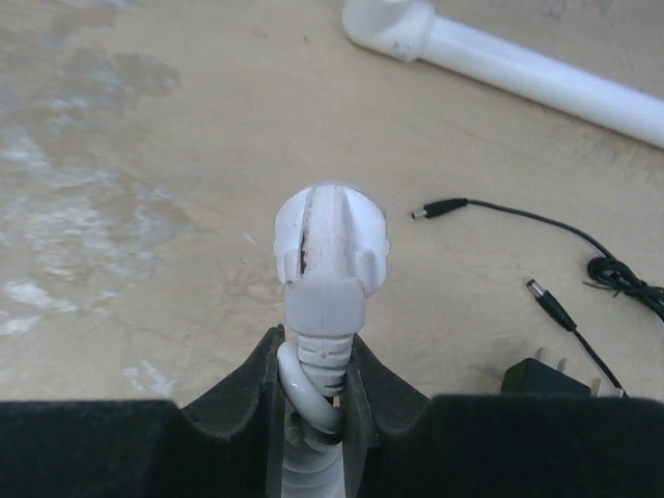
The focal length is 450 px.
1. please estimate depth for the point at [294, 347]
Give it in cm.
Approximately 11.2 cm.
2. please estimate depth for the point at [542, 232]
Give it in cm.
Approximately 27.4 cm.
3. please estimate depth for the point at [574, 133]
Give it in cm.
Approximately 29.8 cm.
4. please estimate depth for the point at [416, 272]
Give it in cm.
Approximately 25.1 cm.
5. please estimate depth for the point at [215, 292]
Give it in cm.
Approximately 22.6 cm.
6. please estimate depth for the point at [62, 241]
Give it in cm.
Approximately 21.6 cm.
